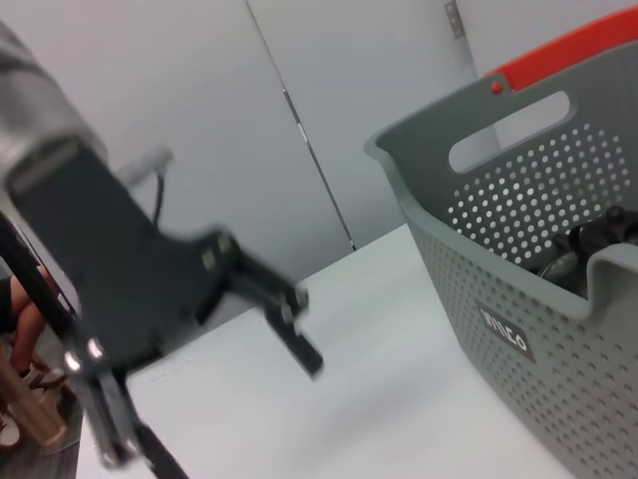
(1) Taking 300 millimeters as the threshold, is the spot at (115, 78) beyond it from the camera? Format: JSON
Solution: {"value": true}
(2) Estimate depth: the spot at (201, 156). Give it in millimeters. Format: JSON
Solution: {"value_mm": 767}
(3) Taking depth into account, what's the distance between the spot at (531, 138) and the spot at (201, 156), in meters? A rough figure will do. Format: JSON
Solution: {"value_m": 0.42}
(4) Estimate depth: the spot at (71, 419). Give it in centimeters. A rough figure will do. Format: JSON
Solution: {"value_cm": 222}
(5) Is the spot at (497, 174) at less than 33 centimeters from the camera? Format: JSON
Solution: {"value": false}
